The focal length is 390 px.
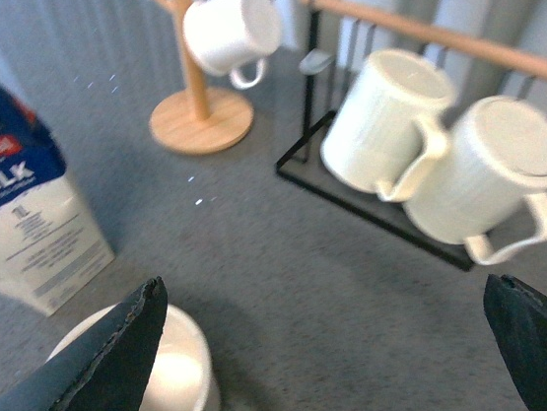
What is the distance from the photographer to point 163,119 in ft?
1.66

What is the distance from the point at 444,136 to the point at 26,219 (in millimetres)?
305

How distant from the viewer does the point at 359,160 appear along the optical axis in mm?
329

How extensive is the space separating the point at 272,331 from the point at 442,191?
0.18 metres

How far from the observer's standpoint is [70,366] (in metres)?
0.07

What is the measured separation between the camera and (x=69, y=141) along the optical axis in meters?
0.49

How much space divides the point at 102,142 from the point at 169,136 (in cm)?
8.7

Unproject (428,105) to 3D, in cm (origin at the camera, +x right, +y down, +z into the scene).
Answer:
(11.3, -7.3, 28.2)

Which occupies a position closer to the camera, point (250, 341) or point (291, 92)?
point (250, 341)

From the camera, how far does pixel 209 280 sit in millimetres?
360

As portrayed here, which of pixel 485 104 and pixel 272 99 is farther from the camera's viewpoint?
pixel 272 99

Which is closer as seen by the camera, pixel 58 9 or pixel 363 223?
pixel 363 223

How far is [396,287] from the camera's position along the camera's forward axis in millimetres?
355

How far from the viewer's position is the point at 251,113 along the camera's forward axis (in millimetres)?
512

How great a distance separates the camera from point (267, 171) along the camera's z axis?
0.46 m

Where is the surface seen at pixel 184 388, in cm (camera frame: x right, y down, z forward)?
(-6.6, 13.7, 29.6)

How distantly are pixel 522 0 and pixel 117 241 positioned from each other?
19.91 inches

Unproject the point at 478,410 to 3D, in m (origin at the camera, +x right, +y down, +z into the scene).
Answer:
(0.151, 0.151, 0.286)

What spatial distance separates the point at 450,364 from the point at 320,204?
0.19 metres

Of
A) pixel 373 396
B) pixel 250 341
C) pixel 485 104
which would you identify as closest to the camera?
pixel 485 104

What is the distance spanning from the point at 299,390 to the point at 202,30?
0.33m

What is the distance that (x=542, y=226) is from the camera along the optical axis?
9.90 inches

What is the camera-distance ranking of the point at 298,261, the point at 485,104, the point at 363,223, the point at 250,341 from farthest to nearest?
the point at 363,223
the point at 298,261
the point at 250,341
the point at 485,104
